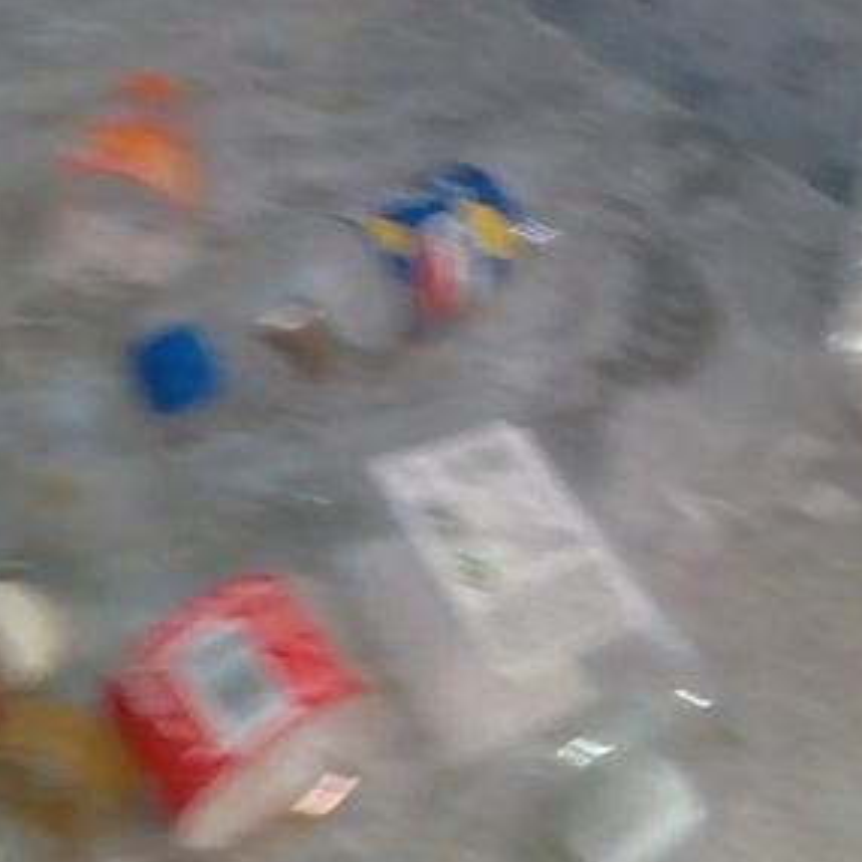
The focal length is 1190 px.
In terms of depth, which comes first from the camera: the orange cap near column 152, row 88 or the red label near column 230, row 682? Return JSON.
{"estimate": "red label"}
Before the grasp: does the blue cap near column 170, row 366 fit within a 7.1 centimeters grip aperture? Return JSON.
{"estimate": true}
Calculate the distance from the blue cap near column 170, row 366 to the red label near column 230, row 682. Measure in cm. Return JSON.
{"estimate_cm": 13.1}
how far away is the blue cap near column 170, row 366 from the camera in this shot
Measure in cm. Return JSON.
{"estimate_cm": 41.2}
